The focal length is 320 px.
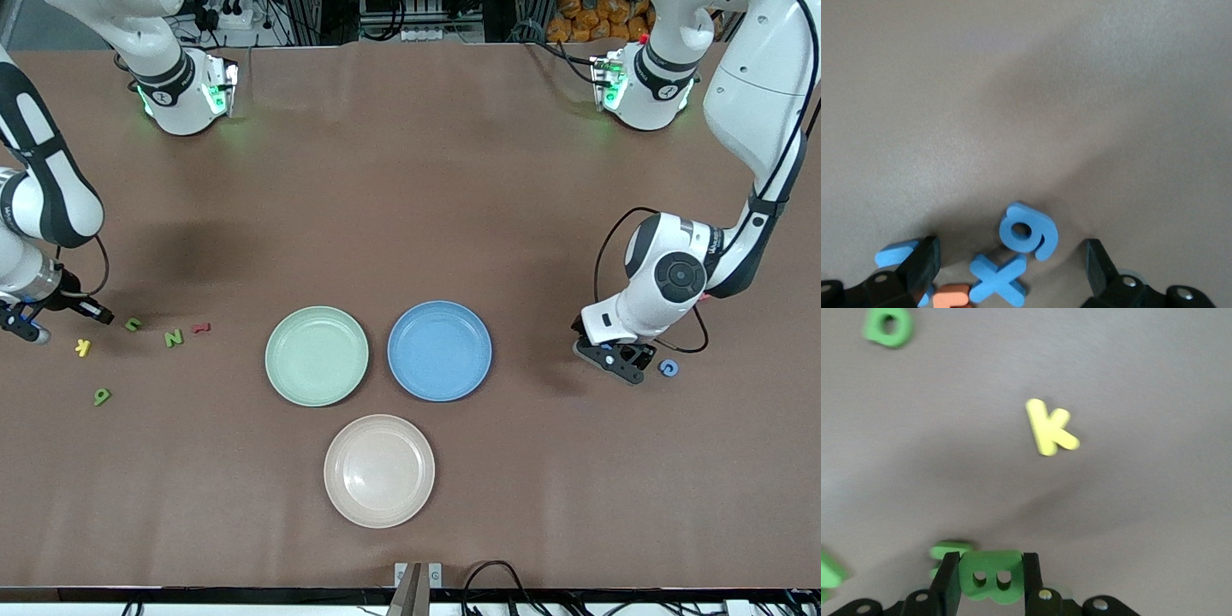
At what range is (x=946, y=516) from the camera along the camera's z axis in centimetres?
19.3

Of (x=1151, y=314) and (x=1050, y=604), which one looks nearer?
(x=1050, y=604)

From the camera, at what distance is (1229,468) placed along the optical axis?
0.619 feet

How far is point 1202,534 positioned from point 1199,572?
0.02 metres

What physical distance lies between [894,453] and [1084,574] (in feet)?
0.45

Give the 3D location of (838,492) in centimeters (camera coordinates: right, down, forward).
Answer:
(-11.6, 1.9, 19.0)

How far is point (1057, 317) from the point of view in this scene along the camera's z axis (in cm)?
17.5

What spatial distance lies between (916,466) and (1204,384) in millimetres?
173

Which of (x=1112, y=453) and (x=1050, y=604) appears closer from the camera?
(x=1050, y=604)

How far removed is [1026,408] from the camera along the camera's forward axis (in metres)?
0.18

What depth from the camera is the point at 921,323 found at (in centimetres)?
17.5

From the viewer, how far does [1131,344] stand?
6.98 inches

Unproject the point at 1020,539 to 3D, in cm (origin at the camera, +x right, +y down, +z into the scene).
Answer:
(-0.4, 4.7, 19.5)

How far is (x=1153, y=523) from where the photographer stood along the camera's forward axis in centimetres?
19.4

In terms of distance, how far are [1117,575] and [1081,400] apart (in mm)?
109

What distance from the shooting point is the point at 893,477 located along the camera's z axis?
0.19 m

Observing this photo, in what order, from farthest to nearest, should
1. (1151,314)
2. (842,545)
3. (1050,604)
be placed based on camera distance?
(842,545) > (1151,314) > (1050,604)

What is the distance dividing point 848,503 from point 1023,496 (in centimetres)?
10.8

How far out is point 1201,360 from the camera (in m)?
0.18

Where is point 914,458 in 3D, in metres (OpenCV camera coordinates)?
(-0.067, -0.002, 0.187)

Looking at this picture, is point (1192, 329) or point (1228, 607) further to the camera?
point (1228, 607)

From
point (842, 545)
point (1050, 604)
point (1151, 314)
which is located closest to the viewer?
point (1050, 604)

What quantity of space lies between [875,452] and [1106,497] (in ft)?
0.46
